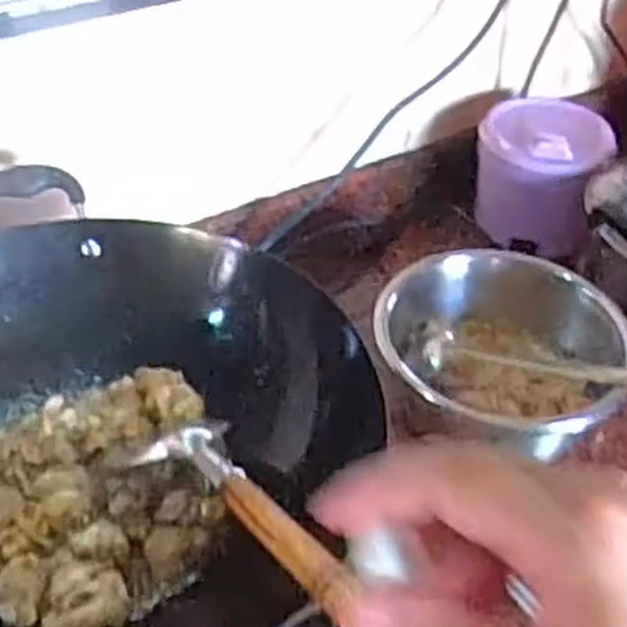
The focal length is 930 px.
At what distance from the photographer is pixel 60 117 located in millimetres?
967

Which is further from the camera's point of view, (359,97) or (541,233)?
(541,233)

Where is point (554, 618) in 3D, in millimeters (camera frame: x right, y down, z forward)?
(63, 79, 245)

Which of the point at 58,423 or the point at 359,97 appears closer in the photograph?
the point at 58,423

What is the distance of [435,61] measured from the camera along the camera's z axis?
39.54 inches

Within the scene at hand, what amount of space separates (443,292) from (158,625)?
41.0 cm

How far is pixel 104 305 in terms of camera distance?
0.78m

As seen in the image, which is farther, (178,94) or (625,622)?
(178,94)

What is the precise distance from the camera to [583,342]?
88.2 centimetres

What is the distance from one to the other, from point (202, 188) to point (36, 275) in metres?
0.27

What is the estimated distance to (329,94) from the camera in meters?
1.02

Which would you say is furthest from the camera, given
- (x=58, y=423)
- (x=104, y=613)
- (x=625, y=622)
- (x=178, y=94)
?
(x=178, y=94)

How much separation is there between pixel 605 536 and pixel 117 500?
48.0 cm

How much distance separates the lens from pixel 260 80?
102.4 cm

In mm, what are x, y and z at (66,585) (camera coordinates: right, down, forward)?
(-158, 174, 610)

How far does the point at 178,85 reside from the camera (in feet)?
3.32

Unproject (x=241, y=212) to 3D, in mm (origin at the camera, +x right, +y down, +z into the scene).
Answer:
(-77, -110, 1005)

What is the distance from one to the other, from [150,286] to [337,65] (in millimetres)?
390

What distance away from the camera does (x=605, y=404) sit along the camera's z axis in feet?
2.65

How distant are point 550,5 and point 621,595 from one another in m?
0.94

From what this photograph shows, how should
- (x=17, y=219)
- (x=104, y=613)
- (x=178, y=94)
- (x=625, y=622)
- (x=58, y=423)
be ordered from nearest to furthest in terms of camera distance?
(x=625, y=622) → (x=104, y=613) → (x=58, y=423) → (x=17, y=219) → (x=178, y=94)

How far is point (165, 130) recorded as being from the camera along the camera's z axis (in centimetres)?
100.5

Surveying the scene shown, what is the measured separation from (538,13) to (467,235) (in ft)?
0.89
